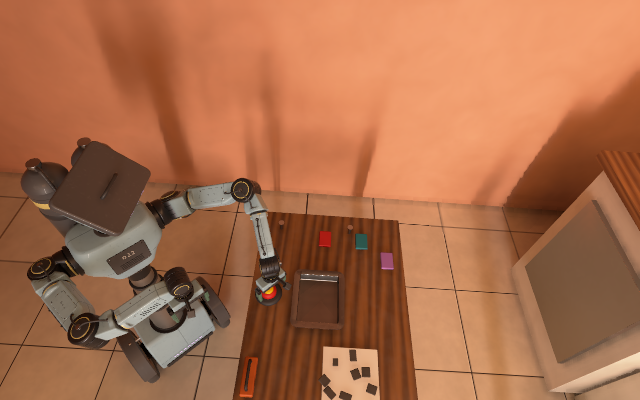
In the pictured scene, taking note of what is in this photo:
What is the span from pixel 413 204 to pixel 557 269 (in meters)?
1.168

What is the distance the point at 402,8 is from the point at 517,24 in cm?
62.2

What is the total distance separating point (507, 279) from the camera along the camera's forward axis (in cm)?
273.5

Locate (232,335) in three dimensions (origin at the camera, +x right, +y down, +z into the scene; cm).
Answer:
(-55.4, 85.9, 237.0)

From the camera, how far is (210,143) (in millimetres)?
2745

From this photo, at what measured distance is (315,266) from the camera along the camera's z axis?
1756mm

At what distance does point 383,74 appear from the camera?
224.6 cm

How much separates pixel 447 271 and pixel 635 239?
1193mm

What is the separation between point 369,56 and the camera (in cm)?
216.0

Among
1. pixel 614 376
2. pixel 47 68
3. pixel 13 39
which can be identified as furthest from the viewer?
pixel 47 68

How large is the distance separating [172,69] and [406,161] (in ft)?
5.610

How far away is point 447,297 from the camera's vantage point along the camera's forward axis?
2619mm

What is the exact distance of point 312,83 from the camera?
7.595 ft

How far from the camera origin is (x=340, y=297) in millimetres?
1613

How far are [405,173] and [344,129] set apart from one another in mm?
651

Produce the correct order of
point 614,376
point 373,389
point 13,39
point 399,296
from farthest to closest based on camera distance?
point 13,39, point 614,376, point 399,296, point 373,389

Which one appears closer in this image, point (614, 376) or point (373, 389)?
point (373, 389)

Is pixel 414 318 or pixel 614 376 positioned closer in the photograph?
pixel 614 376

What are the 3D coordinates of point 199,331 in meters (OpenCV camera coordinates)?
(-0.689, 0.752, 2.138)

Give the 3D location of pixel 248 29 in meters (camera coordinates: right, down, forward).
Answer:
(-0.395, -0.942, 2.066)

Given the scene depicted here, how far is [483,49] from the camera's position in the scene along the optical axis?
82.58 inches

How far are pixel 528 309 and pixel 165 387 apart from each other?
235.6 centimetres

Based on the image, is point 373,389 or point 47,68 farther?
point 47,68
